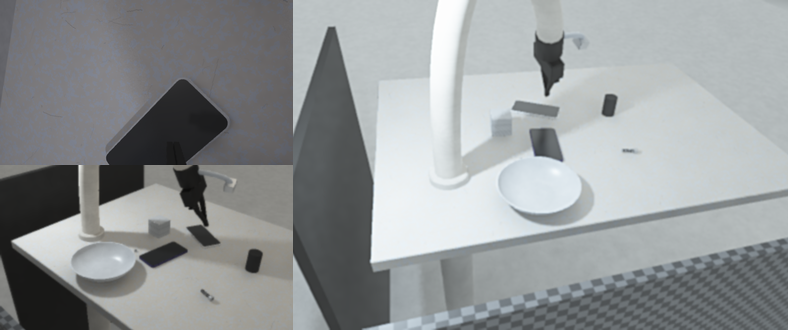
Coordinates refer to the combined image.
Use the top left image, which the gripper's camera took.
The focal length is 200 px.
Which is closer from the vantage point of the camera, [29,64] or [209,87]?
[209,87]

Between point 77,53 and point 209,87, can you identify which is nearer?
point 209,87

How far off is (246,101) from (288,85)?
3.7 cm

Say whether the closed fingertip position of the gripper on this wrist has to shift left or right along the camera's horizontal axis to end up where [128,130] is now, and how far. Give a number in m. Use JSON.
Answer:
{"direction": "left", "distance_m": 0.042}

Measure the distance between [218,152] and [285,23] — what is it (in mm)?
135

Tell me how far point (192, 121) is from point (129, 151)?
0.08 meters

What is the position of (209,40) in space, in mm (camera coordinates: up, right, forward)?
(42, 63, 202)

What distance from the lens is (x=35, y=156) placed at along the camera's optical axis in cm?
29.9

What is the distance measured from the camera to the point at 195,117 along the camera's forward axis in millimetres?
203

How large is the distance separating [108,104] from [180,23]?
0.416ft

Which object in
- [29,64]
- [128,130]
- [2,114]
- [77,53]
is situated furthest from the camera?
[2,114]

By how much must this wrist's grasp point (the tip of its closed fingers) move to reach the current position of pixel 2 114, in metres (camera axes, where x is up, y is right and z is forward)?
(0.002, -0.250, 0.162)

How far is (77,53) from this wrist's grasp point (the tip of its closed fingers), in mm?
175

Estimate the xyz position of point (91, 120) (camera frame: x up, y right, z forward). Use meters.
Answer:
(-0.048, -0.070, 0.259)

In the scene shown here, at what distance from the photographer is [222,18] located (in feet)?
0.64

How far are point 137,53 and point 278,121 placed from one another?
15.5 centimetres

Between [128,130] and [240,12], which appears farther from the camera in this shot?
[128,130]

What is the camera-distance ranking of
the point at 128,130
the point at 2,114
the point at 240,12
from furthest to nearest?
the point at 2,114, the point at 128,130, the point at 240,12

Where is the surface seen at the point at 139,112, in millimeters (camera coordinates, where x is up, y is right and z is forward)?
(-35, -9, 234)

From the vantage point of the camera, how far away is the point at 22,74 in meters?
0.30

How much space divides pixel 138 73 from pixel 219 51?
0.09 metres

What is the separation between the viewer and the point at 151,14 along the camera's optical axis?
0.22 m

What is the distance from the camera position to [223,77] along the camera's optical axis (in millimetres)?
199

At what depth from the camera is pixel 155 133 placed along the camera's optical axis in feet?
0.72

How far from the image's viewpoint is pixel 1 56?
1.48 metres

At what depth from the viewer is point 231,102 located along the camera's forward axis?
19.8cm
